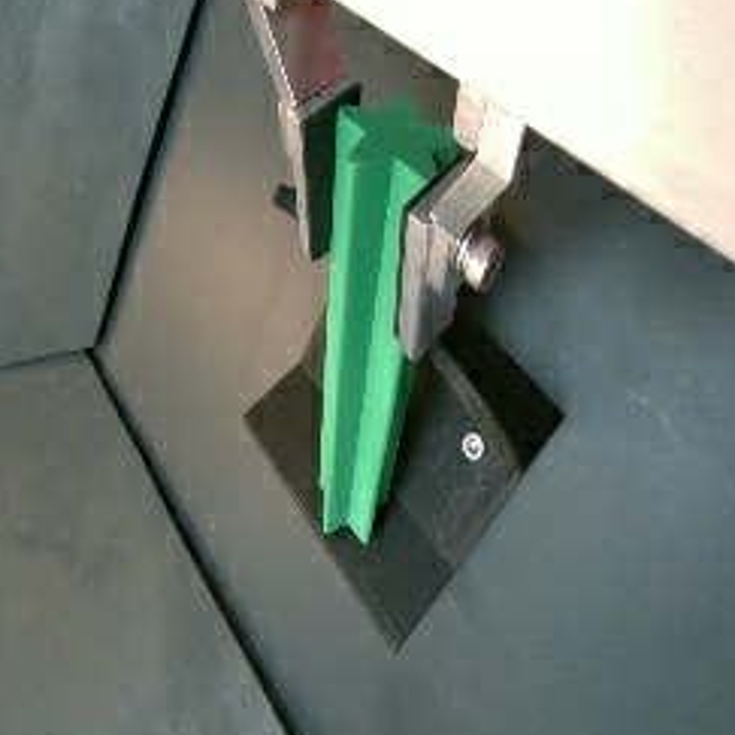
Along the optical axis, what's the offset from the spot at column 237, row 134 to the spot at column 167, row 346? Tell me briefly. Close to 5.2 cm.
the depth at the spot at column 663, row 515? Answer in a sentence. The spot at column 663, row 515 sits about 19.0 cm away.
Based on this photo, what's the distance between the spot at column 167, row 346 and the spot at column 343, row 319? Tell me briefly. Somewhere around 23.7 cm.
